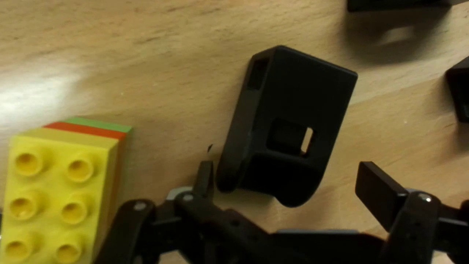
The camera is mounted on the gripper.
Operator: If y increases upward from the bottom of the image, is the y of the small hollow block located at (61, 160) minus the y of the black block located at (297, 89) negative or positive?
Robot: negative
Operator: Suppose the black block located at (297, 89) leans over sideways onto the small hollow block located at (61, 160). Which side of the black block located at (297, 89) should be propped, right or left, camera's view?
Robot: left
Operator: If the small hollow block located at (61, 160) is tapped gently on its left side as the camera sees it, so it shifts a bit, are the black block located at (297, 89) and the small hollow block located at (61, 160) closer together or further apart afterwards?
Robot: closer together
